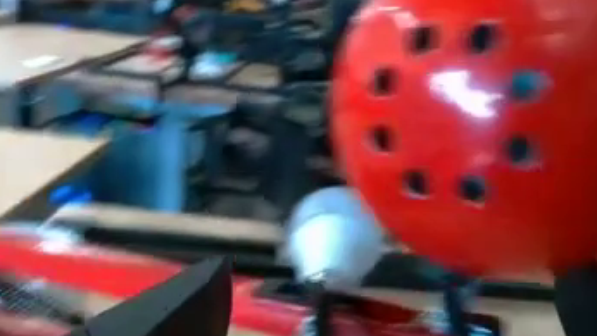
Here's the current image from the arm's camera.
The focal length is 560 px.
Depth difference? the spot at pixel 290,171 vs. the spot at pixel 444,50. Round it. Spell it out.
twenty-nine centimetres

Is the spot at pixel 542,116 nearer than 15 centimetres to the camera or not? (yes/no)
yes

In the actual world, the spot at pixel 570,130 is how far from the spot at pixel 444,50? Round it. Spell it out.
two centimetres

